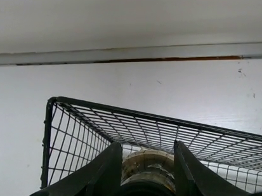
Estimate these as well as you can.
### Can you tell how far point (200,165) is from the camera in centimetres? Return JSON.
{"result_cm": 10.0}

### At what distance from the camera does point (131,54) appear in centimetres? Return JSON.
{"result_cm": 42.6}

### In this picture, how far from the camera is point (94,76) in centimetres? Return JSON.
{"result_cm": 41.5}

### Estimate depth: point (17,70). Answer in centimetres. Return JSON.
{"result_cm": 43.5}

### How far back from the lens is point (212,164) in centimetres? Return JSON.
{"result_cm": 34.4}

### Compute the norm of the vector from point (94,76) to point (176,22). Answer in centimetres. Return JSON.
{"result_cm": 15.2}

